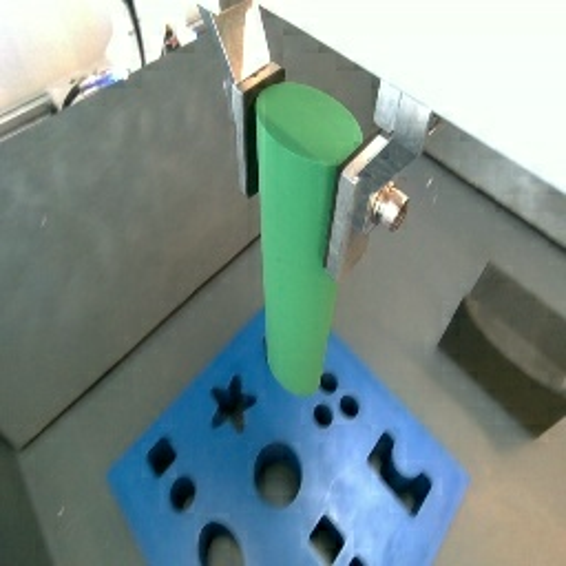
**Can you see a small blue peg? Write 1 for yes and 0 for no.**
0

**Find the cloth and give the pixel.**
not in frame

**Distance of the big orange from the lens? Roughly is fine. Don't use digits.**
can't see any big orange

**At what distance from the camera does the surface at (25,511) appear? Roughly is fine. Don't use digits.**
three hundred thirty millimetres

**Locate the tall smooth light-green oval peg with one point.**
(295,257)

